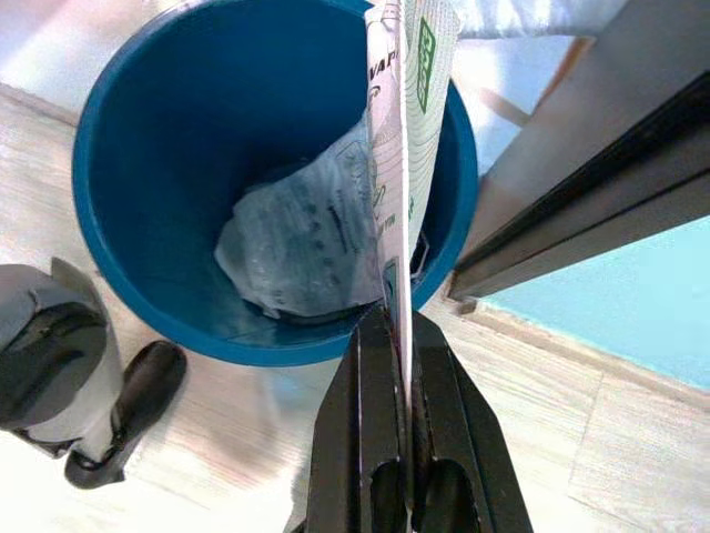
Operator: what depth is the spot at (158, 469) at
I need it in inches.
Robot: The camera is 22.4in from the spot at (158, 469).
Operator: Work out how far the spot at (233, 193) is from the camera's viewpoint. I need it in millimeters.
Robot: 583mm, roughly.
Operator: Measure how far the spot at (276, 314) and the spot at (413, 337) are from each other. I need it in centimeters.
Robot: Just about 50.0cm.
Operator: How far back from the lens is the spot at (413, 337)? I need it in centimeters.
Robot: That's 8.4cm.
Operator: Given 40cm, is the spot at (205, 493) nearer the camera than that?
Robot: no
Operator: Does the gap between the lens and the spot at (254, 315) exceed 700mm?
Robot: no
